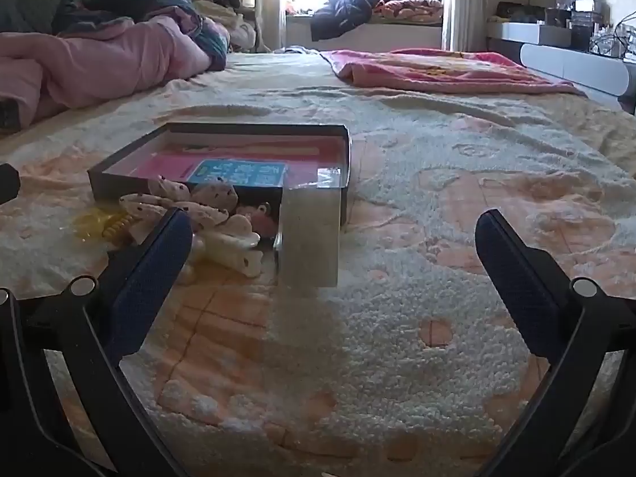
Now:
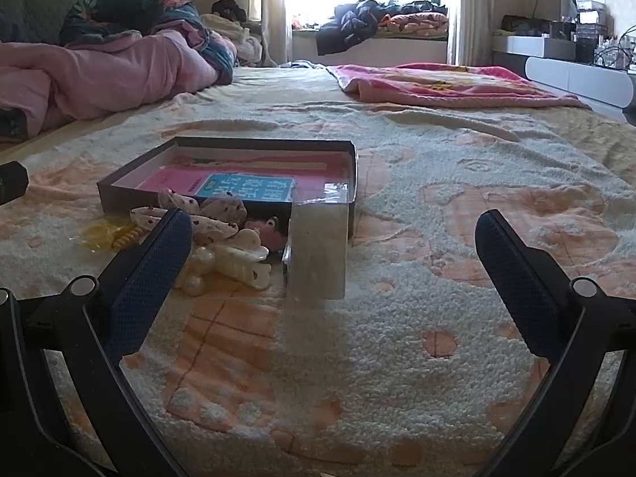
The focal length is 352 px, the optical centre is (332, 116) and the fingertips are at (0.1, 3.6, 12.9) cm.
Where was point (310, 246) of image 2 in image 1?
[302, 232]
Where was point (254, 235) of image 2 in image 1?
[245, 222]
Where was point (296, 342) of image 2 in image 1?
[289, 331]
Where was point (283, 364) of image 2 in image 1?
[275, 355]
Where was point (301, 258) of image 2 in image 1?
[293, 245]
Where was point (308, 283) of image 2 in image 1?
[300, 271]
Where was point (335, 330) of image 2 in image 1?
[328, 319]
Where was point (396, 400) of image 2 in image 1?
[391, 392]
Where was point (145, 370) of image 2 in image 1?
[135, 361]
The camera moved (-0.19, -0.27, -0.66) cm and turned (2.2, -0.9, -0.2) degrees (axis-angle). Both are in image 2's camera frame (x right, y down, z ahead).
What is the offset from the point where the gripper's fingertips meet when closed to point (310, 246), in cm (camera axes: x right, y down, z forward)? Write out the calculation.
Match in image 1: (302, 232)
Lens distortion: small
Without the rotation = (302, 232) rotated by (-2.2, 0.9, 0.2) degrees = (307, 247)
Disparity in x = 307 − 310 = -3 px, too small to triangulate
Depth ≈ 23.2 cm
Right of the camera ≈ -1.5 cm
Down from the camera ≈ 9.0 cm
Offset = (right, down, depth) − fingertips = (-1.5, 9.0, 23.2) − (0.1, 3.6, 12.9) = (-1.6, 5.4, 10.3) cm
Is that point where the fingertips would close? no
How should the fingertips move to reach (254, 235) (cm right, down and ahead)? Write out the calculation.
Match in image 1: (245, 222)
Lens distortion: small
Without the rotation = (245, 222) rotated by (-2.2, 0.9, 0.2) degrees = (249, 236)
Disparity in x = 249 − 254 = -5 px, too small to triangulate
Depth ≈ 28.2 cm
Right of the camera ≈ -6.6 cm
Down from the camera ≈ 10.2 cm
Offset = (right, down, depth) − fingertips = (-6.6, 10.2, 28.2) − (0.1, 3.6, 12.9) = (-6.7, 6.6, 15.3) cm
Is that point where the fingertips would close? no
